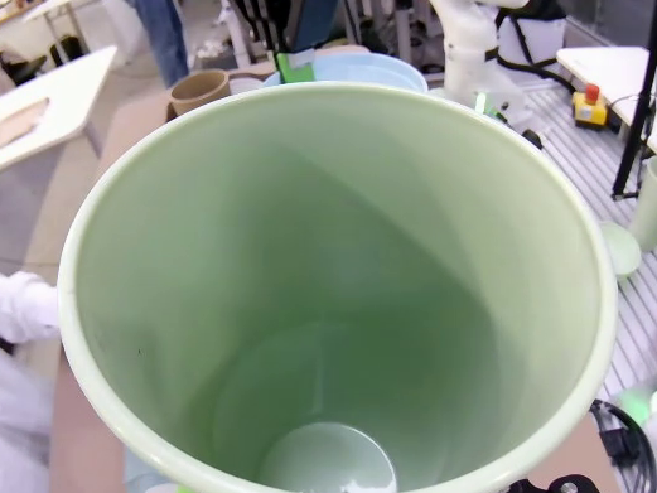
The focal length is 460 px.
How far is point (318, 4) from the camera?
0.782 ft

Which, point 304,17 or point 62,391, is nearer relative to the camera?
point 304,17

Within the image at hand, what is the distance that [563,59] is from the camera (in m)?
1.05

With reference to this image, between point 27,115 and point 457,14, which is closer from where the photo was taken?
point 457,14

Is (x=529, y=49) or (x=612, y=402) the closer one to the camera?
(x=612, y=402)

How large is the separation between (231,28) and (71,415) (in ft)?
7.26

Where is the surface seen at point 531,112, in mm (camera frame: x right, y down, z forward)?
(468, -310, 956)

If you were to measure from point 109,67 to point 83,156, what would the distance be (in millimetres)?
1531

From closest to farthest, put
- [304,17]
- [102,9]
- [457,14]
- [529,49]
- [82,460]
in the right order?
[304,17], [82,460], [457,14], [529,49], [102,9]

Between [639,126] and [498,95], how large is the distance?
0.38 m

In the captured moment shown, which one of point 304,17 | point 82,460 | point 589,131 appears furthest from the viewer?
point 589,131

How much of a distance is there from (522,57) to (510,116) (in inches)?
64.24

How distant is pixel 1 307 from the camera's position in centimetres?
47.4

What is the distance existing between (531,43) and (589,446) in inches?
89.54

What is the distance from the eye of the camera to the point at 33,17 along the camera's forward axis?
2611 mm

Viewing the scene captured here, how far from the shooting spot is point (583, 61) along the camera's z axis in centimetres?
102.9

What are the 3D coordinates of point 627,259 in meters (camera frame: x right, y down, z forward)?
(0.482, 0.013, 0.629)

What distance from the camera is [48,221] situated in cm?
214.6

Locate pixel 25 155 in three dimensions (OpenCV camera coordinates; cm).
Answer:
(-76.8, -24.6, 97.9)

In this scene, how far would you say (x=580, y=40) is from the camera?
2.79 m

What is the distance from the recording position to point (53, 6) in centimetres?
259.1

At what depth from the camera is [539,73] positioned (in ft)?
3.63

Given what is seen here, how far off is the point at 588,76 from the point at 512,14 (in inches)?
51.21
